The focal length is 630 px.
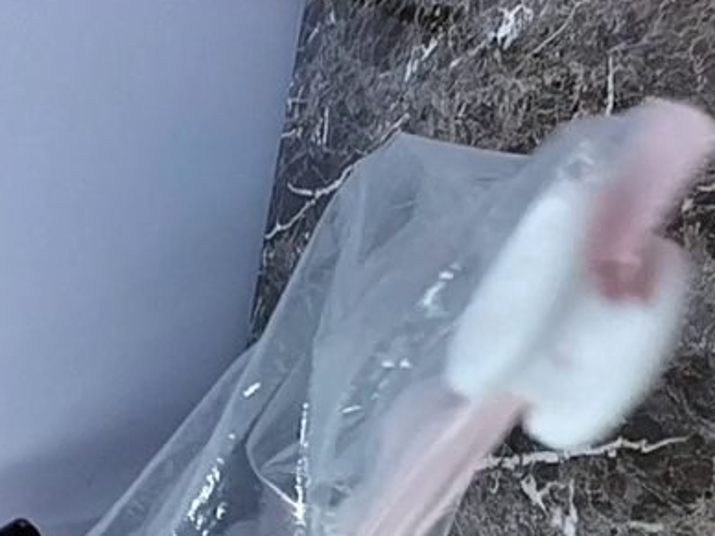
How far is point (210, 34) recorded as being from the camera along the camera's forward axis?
72.9cm

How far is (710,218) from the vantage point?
0.723 feet

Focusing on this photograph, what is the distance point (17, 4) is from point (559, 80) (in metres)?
0.626

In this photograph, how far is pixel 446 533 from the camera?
12.75 inches

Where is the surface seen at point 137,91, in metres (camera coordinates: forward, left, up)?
(0.686, 0.254, 0.208)

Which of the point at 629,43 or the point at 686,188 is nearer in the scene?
the point at 686,188

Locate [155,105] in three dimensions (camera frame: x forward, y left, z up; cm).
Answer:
(69.5, 23.4, 19.1)

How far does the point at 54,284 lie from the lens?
63.6 centimetres

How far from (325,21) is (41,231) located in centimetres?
38.7

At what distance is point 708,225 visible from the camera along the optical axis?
22.1 cm

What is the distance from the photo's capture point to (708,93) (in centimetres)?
22.7

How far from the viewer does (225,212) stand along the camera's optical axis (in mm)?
727

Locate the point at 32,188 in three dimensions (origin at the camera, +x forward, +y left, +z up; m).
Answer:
(0.628, 0.357, 0.089)

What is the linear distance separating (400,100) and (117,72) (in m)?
0.388

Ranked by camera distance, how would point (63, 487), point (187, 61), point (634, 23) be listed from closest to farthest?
1. point (634, 23)
2. point (63, 487)
3. point (187, 61)

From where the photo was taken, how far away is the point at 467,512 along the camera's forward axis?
313 mm

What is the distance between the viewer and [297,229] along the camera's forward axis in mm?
609

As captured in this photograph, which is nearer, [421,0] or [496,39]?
[496,39]

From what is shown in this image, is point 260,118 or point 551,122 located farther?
point 260,118

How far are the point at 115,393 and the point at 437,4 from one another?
52.0cm

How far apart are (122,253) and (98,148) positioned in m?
0.123

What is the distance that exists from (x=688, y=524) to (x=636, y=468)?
0.034 m

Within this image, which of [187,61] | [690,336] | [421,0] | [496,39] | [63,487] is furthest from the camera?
[187,61]
